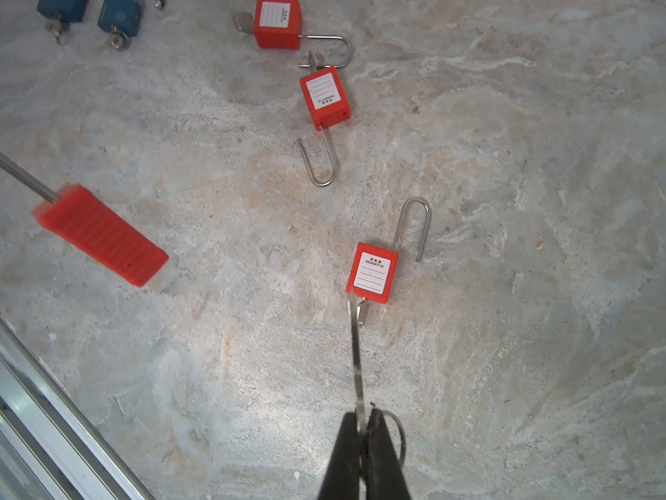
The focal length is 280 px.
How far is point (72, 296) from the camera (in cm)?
28.9
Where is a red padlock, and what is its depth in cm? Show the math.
Position in the image: (277, 16)
Endpoints: (254, 23), (301, 25)
Apparent size = √((301 - 254)² + (25 - 23)²) = 47 px
Actual size ≈ 4.9 cm
Distance from the camera = focal length × actual size / apparent size = 280 × 4.9 / 47 = 29.2 cm
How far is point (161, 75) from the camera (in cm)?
31.7
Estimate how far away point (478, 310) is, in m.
0.27
